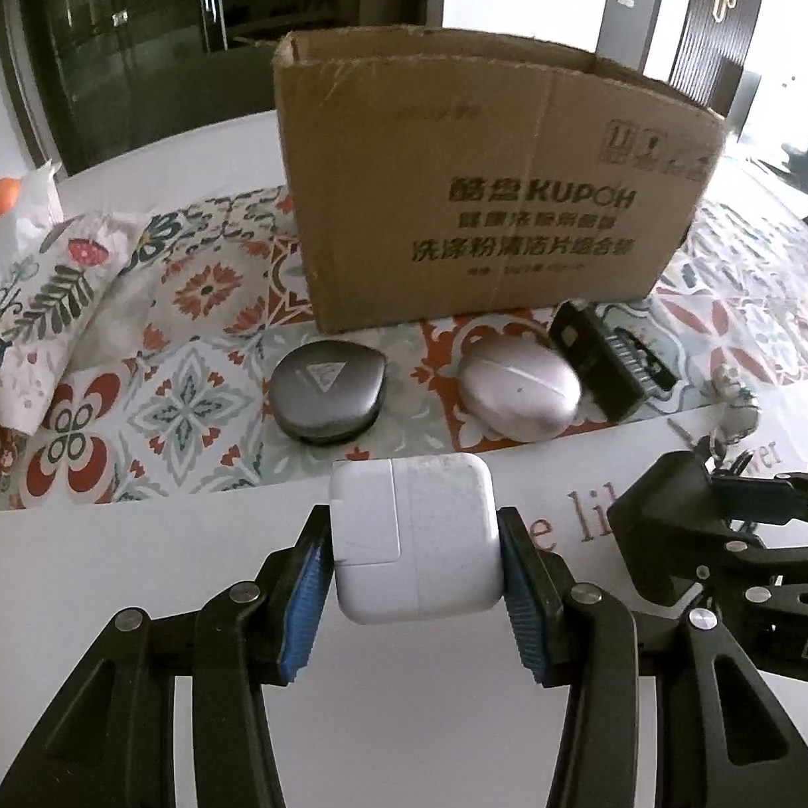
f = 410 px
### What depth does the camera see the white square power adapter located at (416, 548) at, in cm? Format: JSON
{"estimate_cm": 9.6}

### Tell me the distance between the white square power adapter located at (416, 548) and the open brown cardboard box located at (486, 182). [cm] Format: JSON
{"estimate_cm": 14.6}

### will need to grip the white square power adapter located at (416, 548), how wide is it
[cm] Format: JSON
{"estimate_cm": 4.2}

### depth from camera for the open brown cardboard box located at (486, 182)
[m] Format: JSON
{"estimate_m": 0.152}

